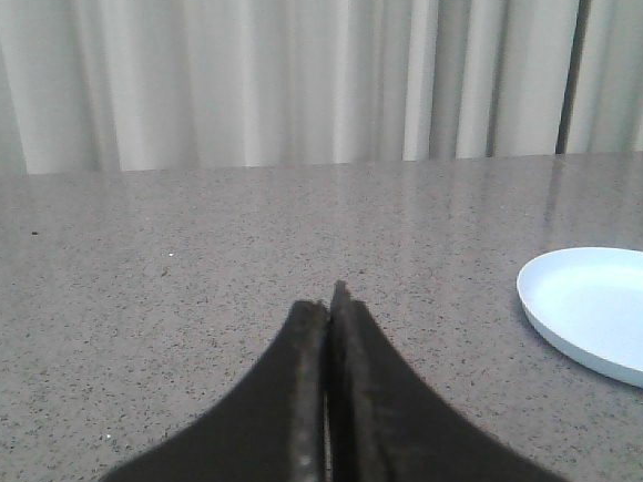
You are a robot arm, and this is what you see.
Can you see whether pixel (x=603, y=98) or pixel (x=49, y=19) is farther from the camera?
Pixel (x=603, y=98), I'd say.
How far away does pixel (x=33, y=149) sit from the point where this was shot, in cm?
Roughly 75.4 centimetres.
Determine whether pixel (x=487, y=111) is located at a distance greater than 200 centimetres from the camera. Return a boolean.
false
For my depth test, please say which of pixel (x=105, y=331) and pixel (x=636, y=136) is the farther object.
Pixel (x=636, y=136) is farther.
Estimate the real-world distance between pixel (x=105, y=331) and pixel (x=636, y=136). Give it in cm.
That's roughly 81.8 centimetres.
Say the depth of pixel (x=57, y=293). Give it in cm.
47.8 centimetres, roughly.
